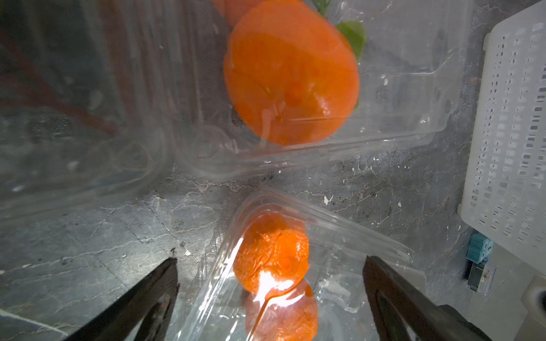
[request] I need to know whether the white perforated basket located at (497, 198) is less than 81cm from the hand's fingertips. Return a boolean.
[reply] True
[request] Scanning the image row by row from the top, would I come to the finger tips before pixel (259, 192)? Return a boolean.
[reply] False
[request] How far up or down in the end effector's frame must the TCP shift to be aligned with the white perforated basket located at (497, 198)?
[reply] Down 7.3cm
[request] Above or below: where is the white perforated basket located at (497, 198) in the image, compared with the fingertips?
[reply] Above
